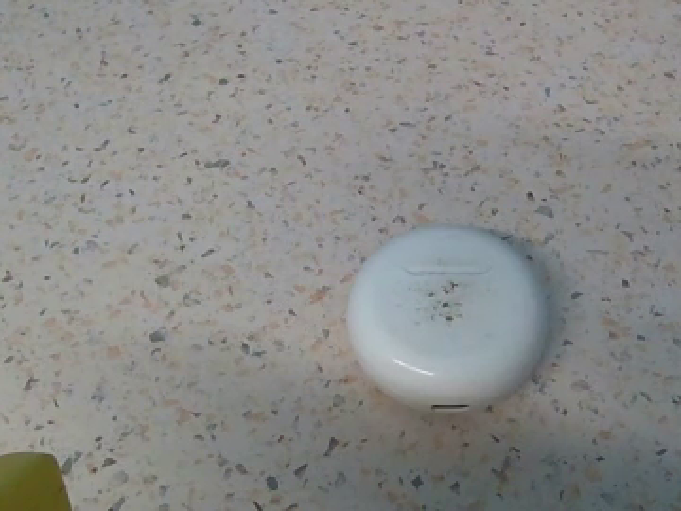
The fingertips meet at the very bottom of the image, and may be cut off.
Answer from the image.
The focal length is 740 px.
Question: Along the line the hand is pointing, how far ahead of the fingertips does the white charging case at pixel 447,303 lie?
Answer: The white charging case at pixel 447,303 is 3.2 inches ahead.

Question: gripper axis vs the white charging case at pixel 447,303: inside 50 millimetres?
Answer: Yep.

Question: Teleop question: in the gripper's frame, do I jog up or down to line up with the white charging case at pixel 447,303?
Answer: To aim directly at the white charging case at pixel 447,303, the end effector must shift, in its own frame, down.

